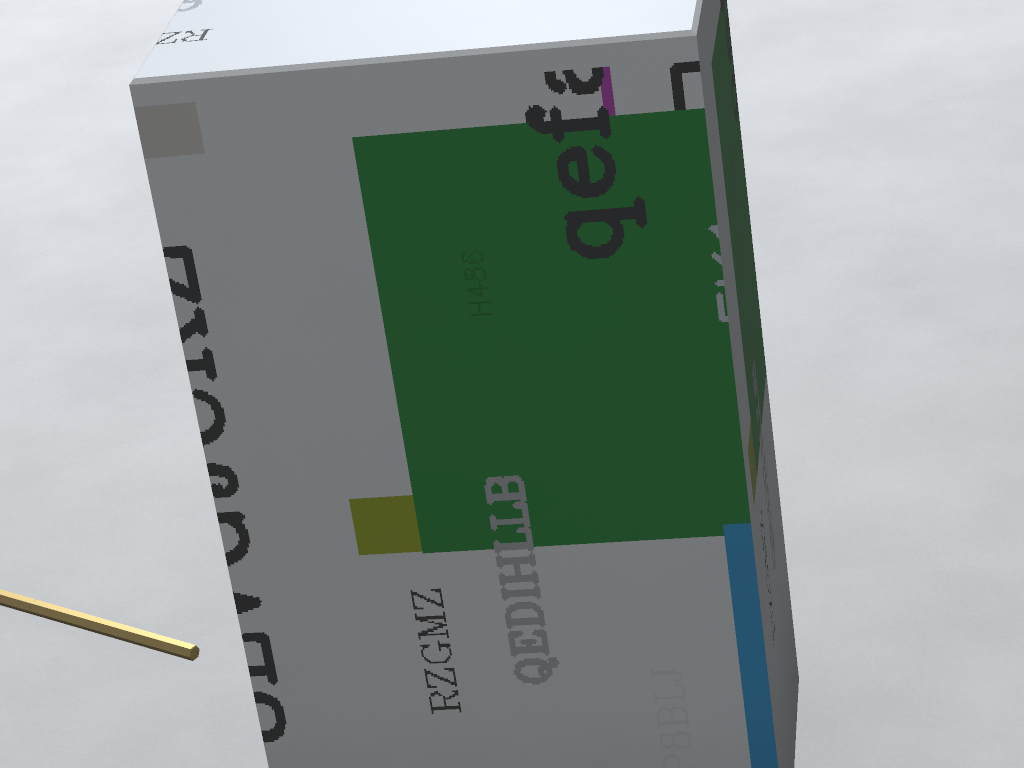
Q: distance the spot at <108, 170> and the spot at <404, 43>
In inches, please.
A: 17.5
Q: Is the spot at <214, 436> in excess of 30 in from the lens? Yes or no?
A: No
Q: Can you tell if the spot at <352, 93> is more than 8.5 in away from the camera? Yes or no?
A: Yes
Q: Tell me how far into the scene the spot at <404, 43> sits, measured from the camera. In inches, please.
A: 18.8
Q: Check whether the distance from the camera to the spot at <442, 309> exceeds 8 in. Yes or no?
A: Yes
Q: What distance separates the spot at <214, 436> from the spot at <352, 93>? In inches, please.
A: 2.8
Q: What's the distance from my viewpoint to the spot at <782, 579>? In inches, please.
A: 22.2
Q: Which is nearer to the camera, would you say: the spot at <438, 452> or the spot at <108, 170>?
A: spot at <438, 452>
